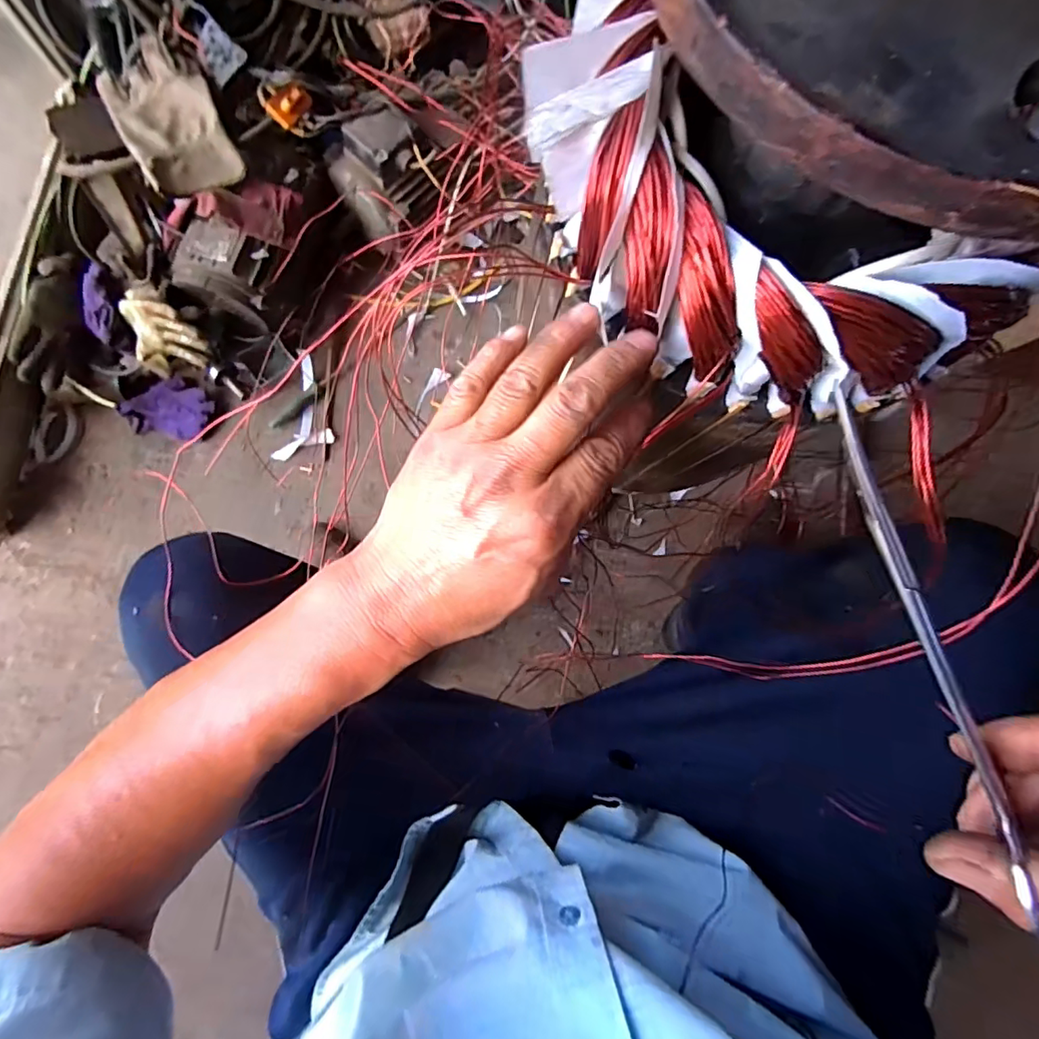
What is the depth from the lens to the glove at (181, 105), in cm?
71.9
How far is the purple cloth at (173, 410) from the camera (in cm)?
85.9
